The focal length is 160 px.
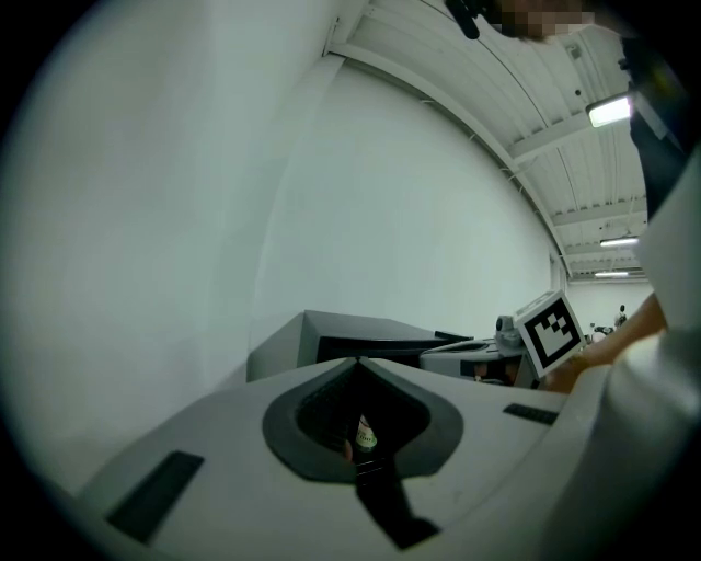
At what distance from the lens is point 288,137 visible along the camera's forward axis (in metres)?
0.544

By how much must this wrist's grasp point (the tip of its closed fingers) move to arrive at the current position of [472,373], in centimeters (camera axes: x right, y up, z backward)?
(13.1, -5.7, -3.8)

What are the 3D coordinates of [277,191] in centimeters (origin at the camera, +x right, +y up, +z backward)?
(-26.3, 30.7, -52.8)

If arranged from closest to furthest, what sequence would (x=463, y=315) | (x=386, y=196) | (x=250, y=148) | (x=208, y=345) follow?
(x=208, y=345)
(x=250, y=148)
(x=386, y=196)
(x=463, y=315)

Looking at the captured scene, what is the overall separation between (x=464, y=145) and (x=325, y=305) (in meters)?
1.719

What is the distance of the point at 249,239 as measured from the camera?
486 mm

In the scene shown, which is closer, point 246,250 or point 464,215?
point 246,250

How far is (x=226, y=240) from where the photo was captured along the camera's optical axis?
1.494 feet

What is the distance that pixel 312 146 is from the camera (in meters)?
0.626

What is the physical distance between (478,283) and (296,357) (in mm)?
1148

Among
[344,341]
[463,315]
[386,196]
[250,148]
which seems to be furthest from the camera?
[463,315]

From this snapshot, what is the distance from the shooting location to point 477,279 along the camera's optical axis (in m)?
0.942

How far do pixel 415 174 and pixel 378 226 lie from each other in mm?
436

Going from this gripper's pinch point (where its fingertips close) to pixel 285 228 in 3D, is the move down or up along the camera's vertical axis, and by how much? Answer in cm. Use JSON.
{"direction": "up", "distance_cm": 23.4}

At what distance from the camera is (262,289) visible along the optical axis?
549 millimetres

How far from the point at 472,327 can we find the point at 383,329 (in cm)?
88.0

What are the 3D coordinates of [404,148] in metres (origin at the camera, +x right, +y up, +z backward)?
(0.314, 0.752, -0.803)

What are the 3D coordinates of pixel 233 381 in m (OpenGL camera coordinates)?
(-0.393, -0.355, -0.432)

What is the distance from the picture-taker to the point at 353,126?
0.702 metres

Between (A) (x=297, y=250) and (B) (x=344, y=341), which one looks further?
(A) (x=297, y=250)

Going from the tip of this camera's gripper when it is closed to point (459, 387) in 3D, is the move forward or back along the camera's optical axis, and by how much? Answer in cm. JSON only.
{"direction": "back", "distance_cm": 5.0}

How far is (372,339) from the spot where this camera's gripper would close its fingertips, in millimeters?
205

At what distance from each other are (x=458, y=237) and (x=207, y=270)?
48.05 inches

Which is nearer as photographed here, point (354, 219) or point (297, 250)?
point (297, 250)

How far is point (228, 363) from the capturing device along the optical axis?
17.07 inches

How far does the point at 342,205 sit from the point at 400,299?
1.600 feet

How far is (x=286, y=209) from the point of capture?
1.915ft
